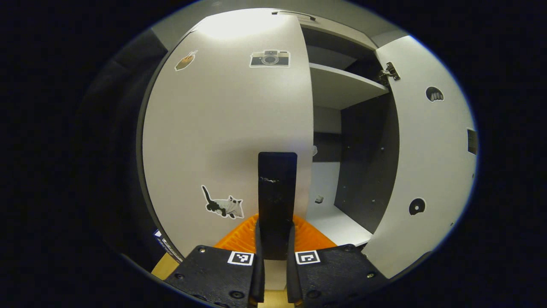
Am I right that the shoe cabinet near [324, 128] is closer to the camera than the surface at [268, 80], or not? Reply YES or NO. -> NO
